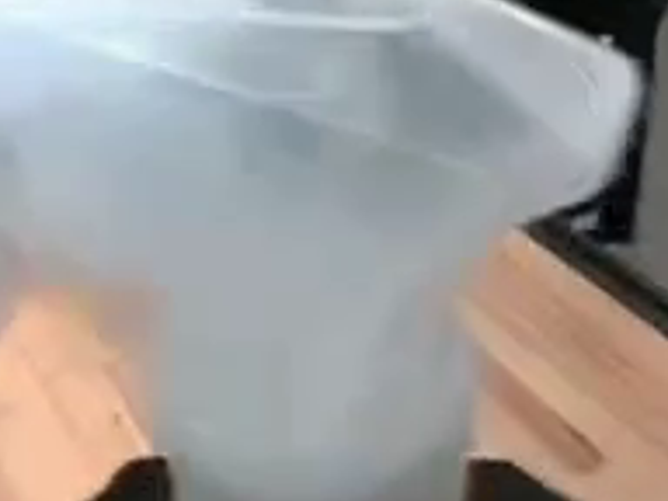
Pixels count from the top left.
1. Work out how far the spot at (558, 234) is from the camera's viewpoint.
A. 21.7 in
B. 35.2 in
A. 21.7 in
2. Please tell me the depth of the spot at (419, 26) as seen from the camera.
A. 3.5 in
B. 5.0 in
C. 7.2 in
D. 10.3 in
A. 3.5 in
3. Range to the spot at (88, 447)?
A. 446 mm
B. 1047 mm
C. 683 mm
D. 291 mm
A. 446 mm
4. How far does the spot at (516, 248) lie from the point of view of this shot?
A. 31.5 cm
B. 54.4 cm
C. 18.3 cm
B. 54.4 cm
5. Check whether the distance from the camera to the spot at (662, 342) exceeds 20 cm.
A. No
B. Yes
B. Yes
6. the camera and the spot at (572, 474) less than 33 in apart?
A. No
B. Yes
B. Yes
